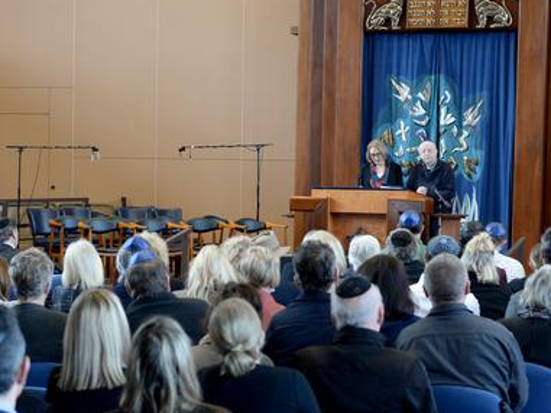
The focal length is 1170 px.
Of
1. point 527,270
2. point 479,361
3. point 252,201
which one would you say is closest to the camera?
point 479,361

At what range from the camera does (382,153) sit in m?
12.4

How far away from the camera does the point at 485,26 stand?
13.6 metres

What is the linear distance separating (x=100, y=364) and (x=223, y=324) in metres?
0.39

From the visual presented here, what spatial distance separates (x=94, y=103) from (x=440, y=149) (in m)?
5.36

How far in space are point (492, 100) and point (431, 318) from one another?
9.64 metres

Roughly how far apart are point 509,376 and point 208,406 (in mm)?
1931

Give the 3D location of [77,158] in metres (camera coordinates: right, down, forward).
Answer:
(-2.85, -0.69, 16.98)

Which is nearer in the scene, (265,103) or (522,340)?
(522,340)

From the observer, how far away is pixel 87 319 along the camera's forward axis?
342 cm

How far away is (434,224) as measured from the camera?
444 inches

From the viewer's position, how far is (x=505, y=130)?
45.5 ft

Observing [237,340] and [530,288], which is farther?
[530,288]

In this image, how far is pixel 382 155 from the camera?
1233cm

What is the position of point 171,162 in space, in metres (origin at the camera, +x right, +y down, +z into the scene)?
(-1.46, -0.62, 16.53)

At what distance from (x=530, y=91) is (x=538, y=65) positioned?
0.31 metres

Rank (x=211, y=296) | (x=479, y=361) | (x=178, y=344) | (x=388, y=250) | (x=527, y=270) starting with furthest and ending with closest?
(x=527, y=270) → (x=388, y=250) → (x=211, y=296) → (x=479, y=361) → (x=178, y=344)

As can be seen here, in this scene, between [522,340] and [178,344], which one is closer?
[178,344]

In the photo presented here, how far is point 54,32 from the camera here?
17059 millimetres

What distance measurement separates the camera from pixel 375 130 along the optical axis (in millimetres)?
14256

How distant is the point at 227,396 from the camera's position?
135 inches

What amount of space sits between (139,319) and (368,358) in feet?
4.36

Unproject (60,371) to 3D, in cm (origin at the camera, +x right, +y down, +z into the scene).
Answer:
(-66, 51, 359)
